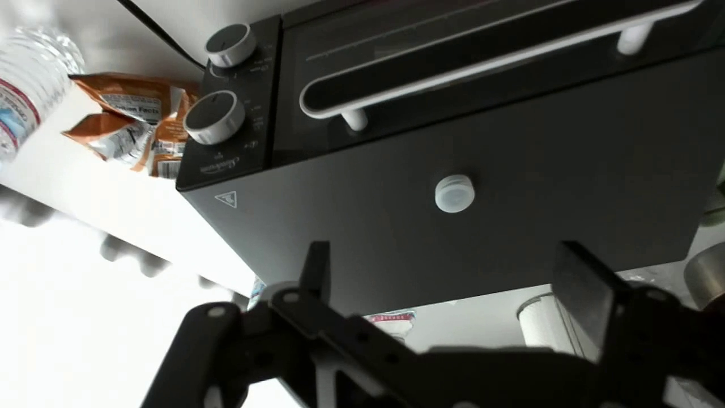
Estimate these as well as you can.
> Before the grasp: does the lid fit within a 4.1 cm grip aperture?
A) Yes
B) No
A
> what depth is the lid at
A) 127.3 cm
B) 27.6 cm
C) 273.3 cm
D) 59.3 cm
B
